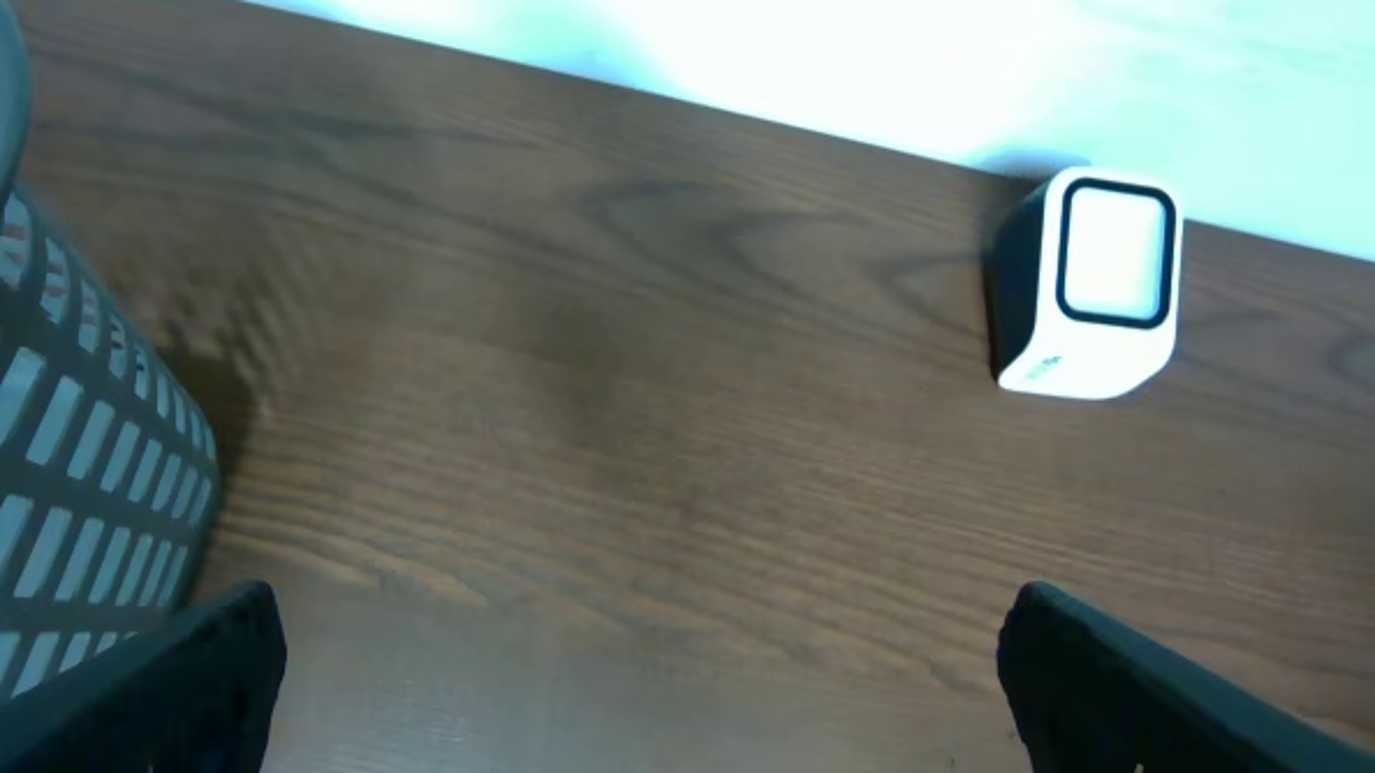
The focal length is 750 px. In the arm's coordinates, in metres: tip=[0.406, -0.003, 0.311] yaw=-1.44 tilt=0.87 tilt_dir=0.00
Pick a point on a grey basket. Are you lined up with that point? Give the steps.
Grey basket: pixel (56, 450)
Where the gripper would land if it went straight down: (540, 662)
Error right in the image ≈ -0.156 m
Error up in the image ≈ 0.055 m
Image right, in the arm's axes = (cos(yaw), sin(yaw)) = (cos(-1.44), sin(-1.44)) = (0.130, -0.991)
Image up, in the arm's axes = (-sin(yaw), cos(yaw)) = (0.991, 0.130)
Move = error right * image right + error up * image up = -0.156 * (0.130, -0.991) + 0.055 * (0.991, 0.130) = (0.034, 0.162) m
Goal = tip + move = (0.406, -0.003) + (0.034, 0.162) = (0.440, 0.159) m
Length of the move = sqrt(0.034^2 + 0.162^2) = 0.166 m
Lined up (within 0.02 m)? 0.166 >= 0.02, so no
